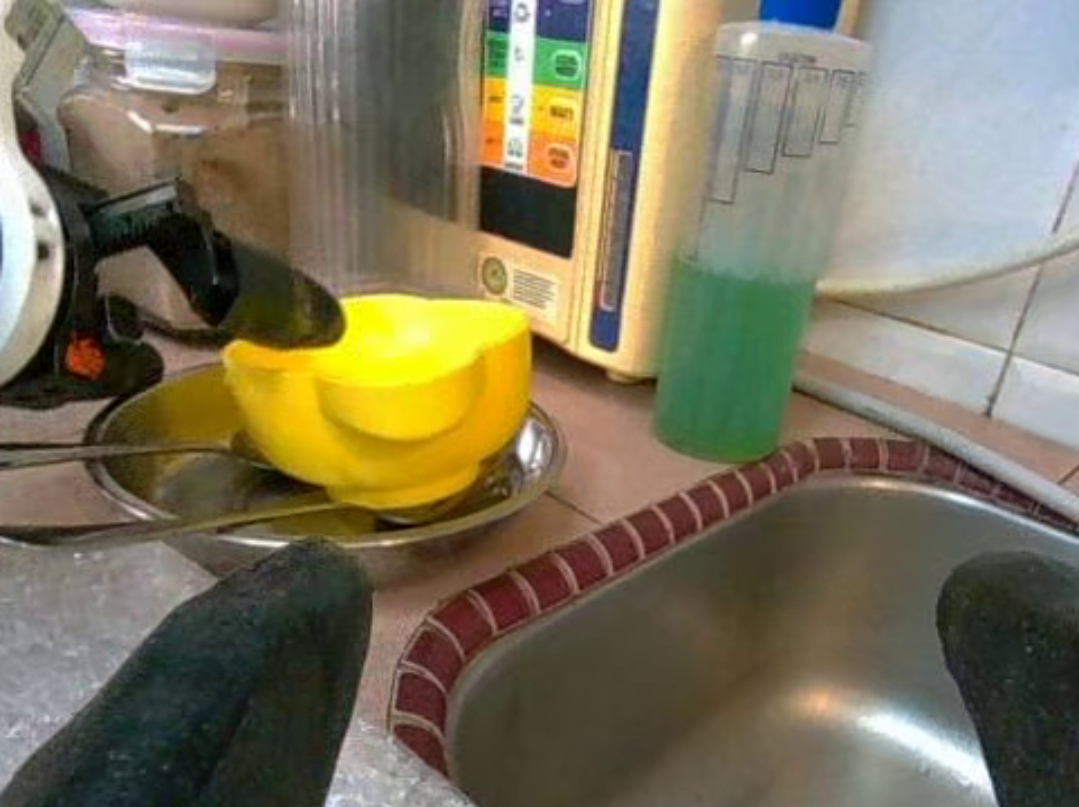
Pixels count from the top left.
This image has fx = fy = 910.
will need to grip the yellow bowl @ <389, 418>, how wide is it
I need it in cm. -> 9.5 cm
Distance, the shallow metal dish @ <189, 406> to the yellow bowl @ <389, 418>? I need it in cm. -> 11.2 cm
